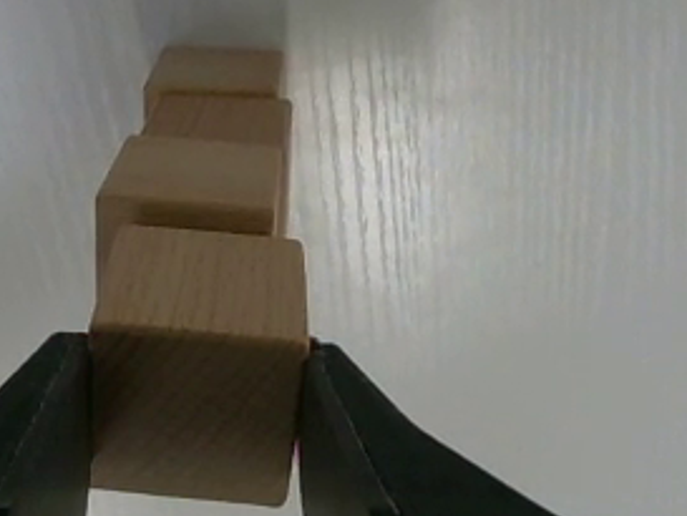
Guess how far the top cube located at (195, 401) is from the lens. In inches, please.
5.5

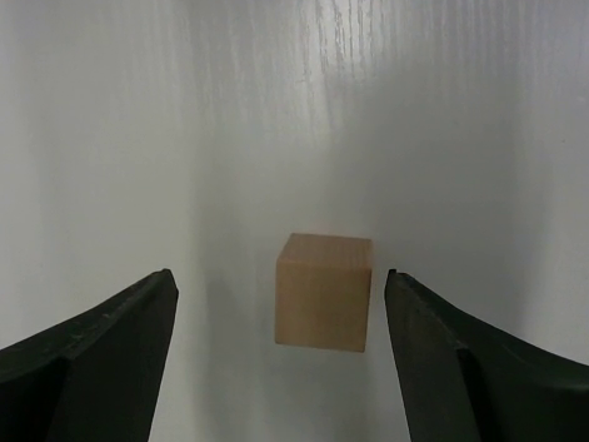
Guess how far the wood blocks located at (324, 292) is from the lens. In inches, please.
6.0

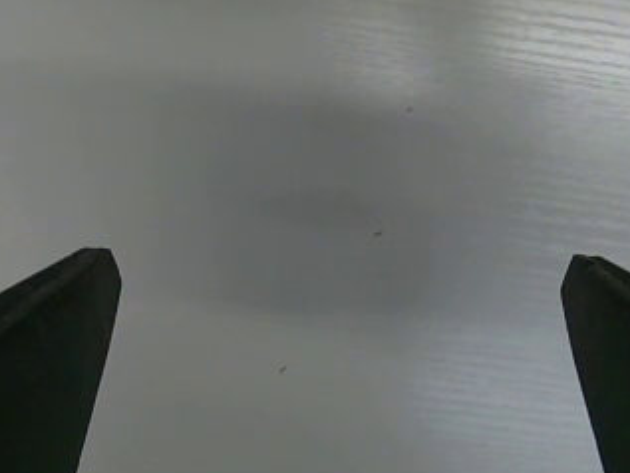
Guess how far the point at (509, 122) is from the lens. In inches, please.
10.9

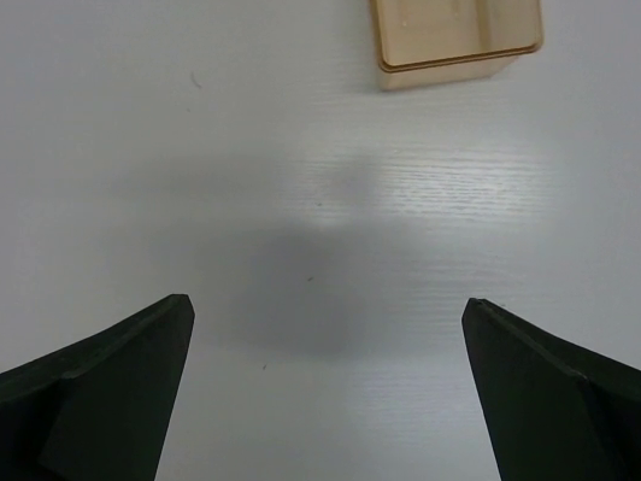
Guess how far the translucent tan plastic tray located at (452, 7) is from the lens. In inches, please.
11.2

